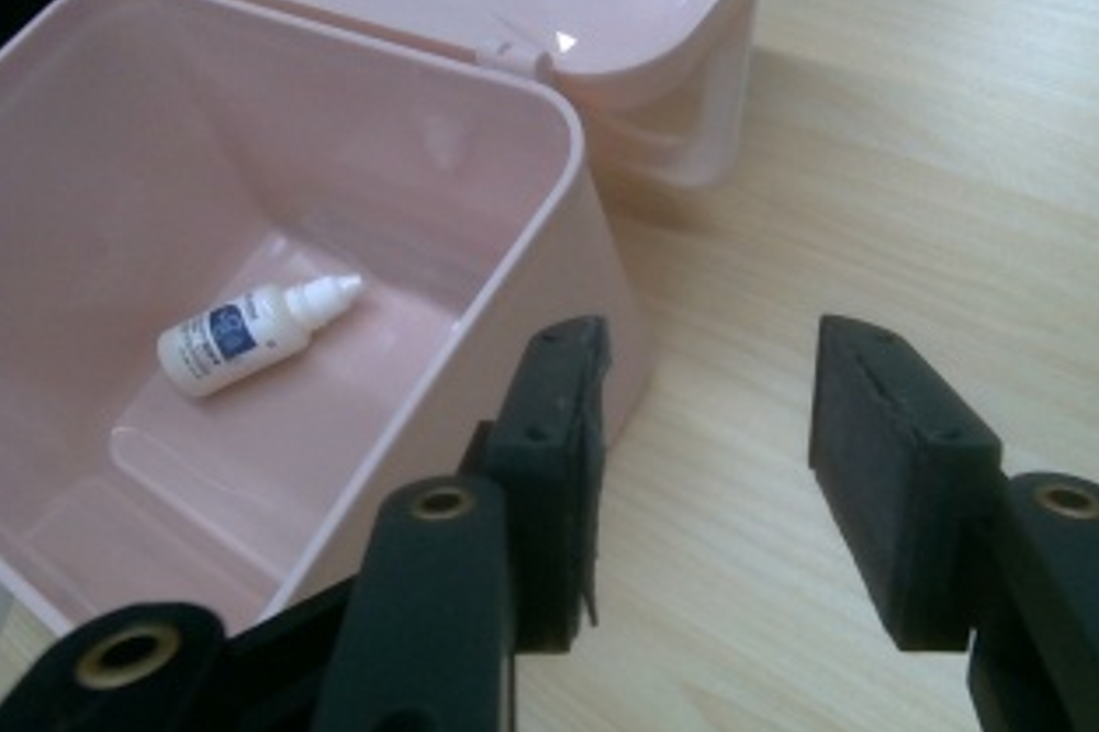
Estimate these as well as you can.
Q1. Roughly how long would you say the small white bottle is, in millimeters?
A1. 84 mm

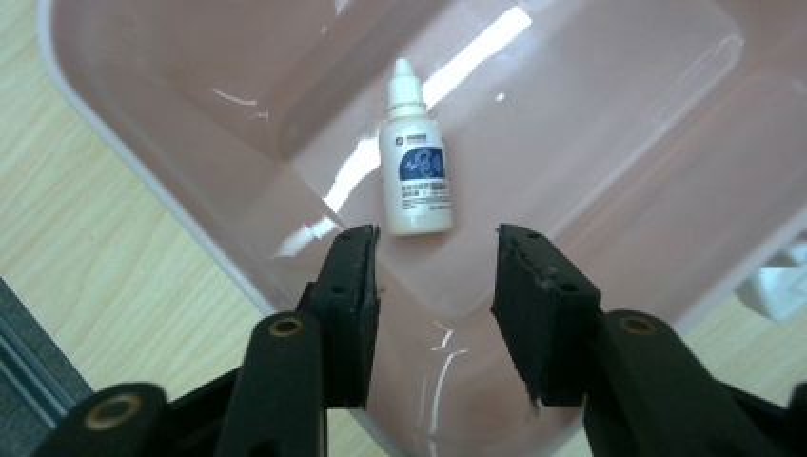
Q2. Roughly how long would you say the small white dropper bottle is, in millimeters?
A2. 83 mm

